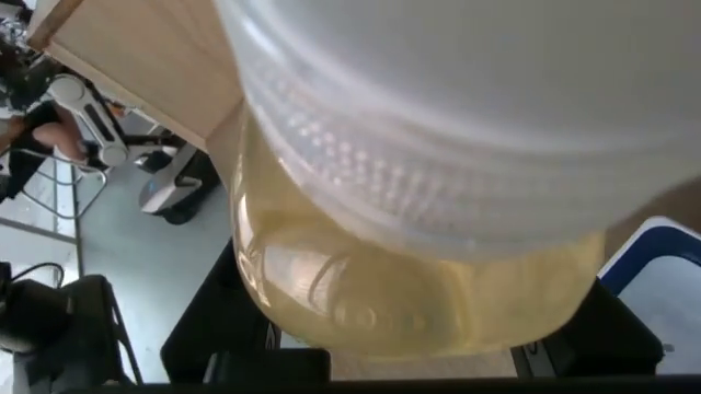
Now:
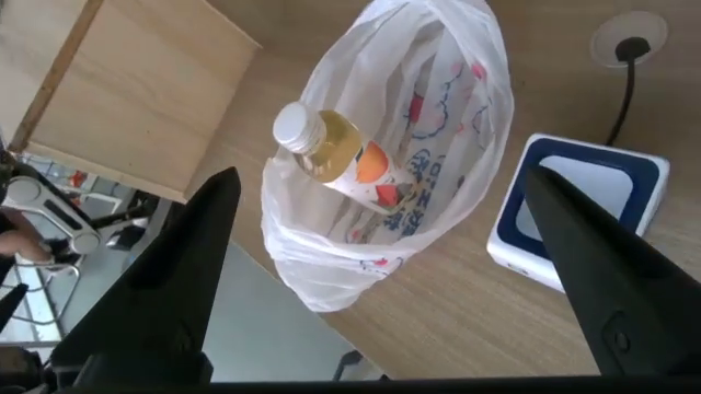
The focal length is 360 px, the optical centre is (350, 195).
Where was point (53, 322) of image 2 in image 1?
[72, 218]
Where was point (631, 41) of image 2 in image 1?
out of view
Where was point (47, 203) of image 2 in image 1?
[88, 107]
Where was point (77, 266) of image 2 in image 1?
[105, 173]
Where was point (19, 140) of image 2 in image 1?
[40, 37]
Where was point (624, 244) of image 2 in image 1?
on the gripper
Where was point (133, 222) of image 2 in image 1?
[162, 148]
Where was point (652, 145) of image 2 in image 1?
out of view
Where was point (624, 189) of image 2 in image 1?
out of view
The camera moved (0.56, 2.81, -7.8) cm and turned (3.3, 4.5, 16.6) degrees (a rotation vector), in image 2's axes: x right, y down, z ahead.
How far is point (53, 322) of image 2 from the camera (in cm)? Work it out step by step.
Match in image 1: (72, 218)
Lens distortion: small
Without the rotation = (72, 218) rotated by (-3.3, -4.5, -16.6) degrees = (44, 330)
Shift in x = 44 − 53 = -9 px, too small to triangulate
Depth ≈ 248.5 cm
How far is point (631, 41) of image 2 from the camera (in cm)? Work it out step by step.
Match in image 1: out of view, so can't triangulate
Depth ≈ 33.9 cm
